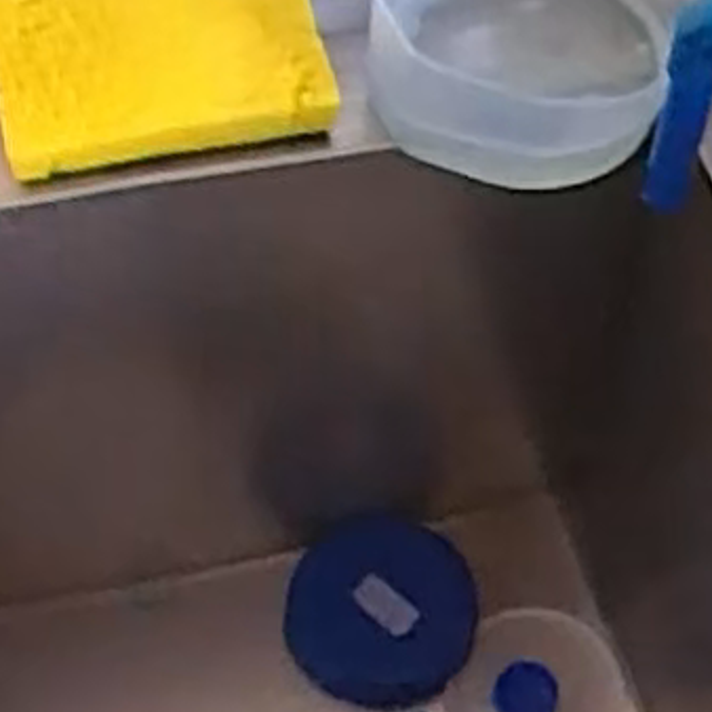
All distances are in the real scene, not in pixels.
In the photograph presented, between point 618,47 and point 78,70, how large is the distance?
251mm

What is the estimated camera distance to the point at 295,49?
659 mm

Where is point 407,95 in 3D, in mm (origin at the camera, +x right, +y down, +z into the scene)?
(23, -113, 636)

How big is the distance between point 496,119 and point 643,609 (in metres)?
0.44

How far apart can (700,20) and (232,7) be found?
22.0cm

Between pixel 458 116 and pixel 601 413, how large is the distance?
0.31 meters

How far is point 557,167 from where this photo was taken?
64.8 centimetres

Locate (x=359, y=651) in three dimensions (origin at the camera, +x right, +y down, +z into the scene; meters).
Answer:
(0.002, 0.188, 0.916)

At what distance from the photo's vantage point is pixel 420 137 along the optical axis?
65.5cm

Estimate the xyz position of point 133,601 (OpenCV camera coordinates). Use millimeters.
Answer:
(-143, 158, 933)

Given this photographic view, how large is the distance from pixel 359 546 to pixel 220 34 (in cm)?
38.3

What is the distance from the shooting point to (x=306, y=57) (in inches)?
25.76

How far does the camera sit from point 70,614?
923 mm

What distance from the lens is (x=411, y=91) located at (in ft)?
2.08

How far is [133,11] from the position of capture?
2.170ft

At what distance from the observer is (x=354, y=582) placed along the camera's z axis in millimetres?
924

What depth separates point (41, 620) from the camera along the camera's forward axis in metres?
0.92
